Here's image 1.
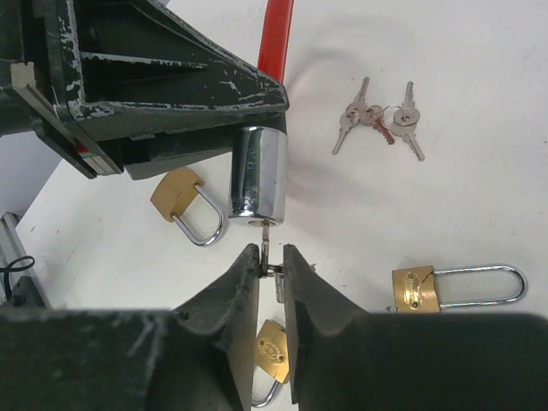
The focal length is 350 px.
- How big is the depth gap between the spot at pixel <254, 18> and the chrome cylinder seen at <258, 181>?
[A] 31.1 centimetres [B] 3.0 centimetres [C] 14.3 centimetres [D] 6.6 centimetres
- A
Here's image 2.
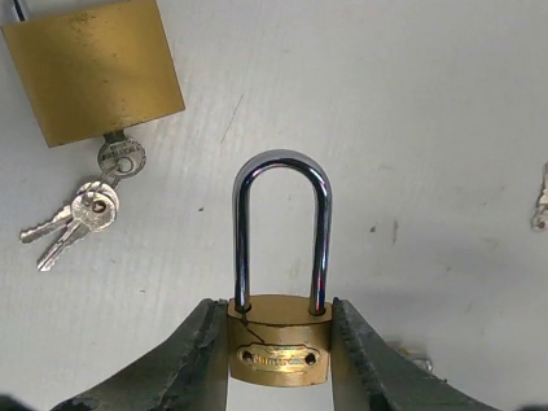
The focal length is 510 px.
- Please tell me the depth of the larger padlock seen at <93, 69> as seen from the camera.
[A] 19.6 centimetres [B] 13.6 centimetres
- A
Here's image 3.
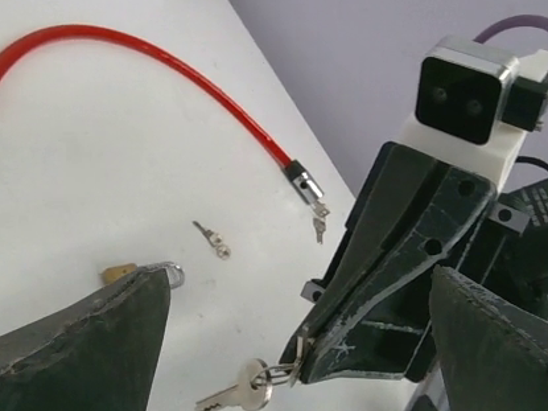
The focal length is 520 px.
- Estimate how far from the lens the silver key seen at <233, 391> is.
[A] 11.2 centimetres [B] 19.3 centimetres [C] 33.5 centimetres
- B
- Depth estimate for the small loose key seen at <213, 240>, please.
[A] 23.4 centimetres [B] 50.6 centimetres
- B
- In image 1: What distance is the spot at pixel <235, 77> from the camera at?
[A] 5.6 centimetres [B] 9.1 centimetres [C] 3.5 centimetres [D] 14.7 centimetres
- D
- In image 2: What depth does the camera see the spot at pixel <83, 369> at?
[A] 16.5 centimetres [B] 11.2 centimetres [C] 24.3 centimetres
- C
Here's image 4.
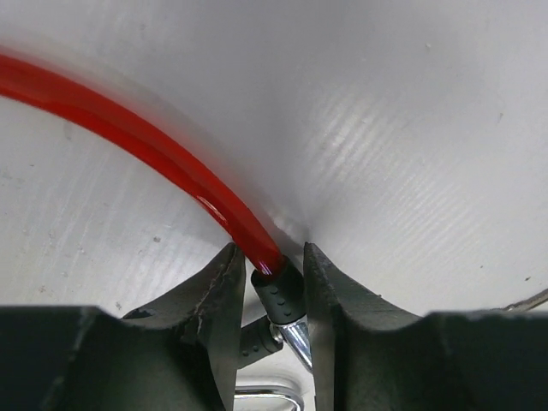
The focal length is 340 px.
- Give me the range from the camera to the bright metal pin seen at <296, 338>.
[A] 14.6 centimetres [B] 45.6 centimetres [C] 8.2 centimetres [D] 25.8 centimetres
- A
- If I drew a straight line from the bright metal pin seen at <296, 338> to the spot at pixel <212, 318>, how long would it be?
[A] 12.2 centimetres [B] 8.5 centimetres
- B
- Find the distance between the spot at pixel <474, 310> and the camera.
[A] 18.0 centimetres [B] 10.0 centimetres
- A
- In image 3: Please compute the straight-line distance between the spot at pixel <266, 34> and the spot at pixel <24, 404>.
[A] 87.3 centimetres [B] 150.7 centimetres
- A
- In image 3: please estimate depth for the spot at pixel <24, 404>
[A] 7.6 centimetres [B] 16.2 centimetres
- A
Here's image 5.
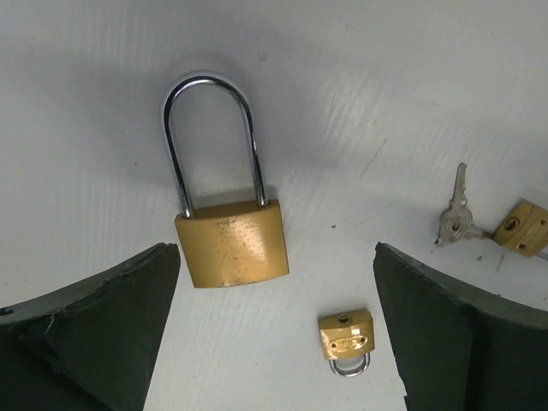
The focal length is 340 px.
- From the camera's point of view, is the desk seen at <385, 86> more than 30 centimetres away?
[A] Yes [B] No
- B
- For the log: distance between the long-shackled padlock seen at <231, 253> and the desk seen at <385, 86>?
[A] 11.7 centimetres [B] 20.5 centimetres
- A
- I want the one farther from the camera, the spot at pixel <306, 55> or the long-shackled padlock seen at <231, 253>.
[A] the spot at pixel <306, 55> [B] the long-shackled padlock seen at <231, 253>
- B
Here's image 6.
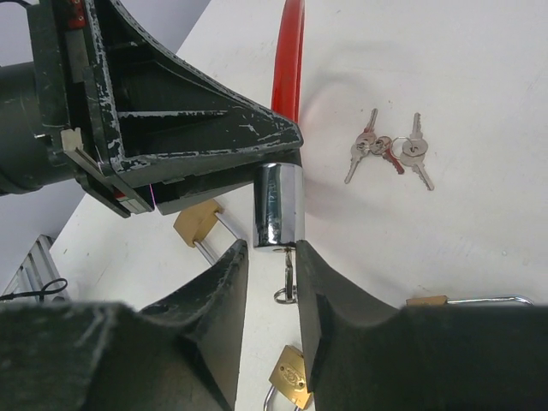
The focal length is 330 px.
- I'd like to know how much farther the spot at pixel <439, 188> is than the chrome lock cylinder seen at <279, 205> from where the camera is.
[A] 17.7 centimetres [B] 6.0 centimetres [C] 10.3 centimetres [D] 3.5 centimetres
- C
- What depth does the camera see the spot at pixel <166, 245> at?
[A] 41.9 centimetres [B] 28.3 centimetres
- A
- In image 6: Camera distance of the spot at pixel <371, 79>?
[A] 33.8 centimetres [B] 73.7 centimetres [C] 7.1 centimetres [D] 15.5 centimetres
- A
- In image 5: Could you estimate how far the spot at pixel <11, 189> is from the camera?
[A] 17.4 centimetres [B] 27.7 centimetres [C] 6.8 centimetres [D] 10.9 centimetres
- A
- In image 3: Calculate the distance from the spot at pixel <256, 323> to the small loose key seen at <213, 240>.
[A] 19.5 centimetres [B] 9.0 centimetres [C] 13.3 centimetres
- B
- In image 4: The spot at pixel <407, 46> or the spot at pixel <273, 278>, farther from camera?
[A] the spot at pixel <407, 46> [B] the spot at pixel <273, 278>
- B
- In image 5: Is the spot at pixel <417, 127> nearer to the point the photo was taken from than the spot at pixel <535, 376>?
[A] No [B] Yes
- A
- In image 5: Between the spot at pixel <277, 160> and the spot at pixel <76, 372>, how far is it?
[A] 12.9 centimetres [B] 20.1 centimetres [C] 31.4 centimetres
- A
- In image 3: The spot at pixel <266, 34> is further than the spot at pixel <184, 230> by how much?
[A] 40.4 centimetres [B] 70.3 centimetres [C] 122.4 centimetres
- A
